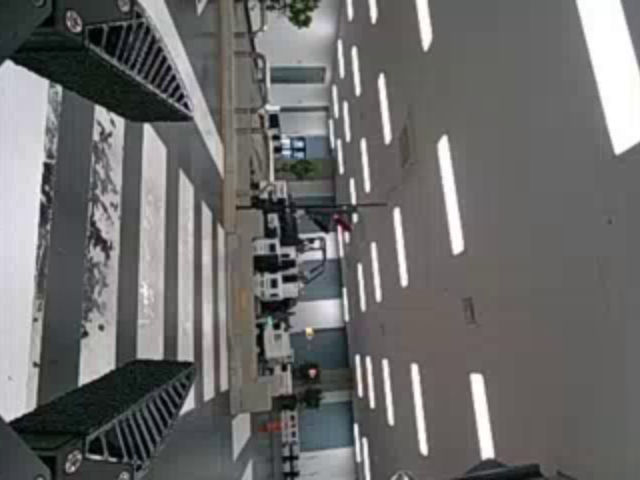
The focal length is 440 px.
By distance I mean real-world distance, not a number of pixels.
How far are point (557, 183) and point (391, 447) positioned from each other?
7038 mm

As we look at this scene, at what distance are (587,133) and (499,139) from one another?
1099 millimetres

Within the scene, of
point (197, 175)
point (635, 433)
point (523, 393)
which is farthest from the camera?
point (197, 175)

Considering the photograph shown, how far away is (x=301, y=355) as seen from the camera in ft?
44.178

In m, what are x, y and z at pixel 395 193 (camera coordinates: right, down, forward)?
(1.217, -0.759, 6.942)

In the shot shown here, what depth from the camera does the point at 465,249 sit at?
13.729ft

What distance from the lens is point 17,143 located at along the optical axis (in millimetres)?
579

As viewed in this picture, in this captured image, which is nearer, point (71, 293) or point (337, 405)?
point (71, 293)

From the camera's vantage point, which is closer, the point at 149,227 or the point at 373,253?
the point at 149,227

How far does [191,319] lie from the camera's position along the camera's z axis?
430.7 cm

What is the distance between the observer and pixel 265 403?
244.69 inches

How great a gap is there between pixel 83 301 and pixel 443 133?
3.757 metres

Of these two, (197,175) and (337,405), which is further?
(337,405)

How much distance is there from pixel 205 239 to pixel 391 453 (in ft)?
18.805

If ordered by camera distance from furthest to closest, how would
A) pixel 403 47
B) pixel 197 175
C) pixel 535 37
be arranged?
1. pixel 403 47
2. pixel 197 175
3. pixel 535 37

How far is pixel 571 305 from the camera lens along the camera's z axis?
2.527 meters

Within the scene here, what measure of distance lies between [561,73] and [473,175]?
1479 millimetres

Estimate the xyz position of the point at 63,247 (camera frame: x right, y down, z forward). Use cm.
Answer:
(-119.3, 3.2, 210.9)

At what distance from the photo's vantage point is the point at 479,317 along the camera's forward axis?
3.932m

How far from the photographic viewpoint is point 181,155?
4319 mm

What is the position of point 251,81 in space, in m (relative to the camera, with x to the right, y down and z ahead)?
(-1.251, -2.923, 8.060)

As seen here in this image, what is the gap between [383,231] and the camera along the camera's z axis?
7.950m

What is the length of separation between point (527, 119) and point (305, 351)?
1151.5 centimetres
